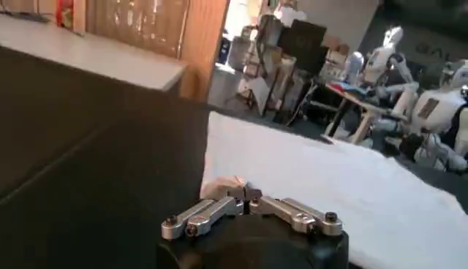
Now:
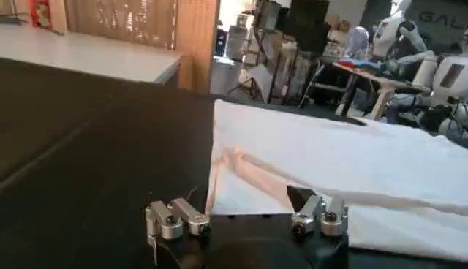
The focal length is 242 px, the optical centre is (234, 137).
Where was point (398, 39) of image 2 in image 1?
[389, 69]
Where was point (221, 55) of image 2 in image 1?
[223, 63]
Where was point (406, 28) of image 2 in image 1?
[395, 59]
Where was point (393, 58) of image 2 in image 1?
[383, 85]
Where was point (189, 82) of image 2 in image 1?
[190, 87]
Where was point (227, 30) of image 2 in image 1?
[231, 40]
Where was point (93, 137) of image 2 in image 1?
[117, 130]
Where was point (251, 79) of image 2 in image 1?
[250, 90]
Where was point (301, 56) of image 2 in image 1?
[297, 74]
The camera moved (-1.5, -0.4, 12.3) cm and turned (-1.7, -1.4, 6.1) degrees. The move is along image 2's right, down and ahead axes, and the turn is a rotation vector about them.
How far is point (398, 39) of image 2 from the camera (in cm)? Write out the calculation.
Same point in image 1: (389, 69)
Lens distortion: small
Corrected for the turn = (389, 69) rotated by (1.7, 1.4, -6.1) degrees = (390, 43)
Shift in x = 390 - 398 = -8 px, too small to triangulate
Depth ≈ 259.2 cm
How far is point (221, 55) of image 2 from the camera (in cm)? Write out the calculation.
Same point in image 1: (223, 63)
Lens distortion: small
Corrected for the turn = (223, 63) rotated by (1.7, 1.4, -6.1) degrees = (221, 56)
Shift in y = 56 - 55 = 1 px, too small to triangulate
Depth ≈ 688.6 cm
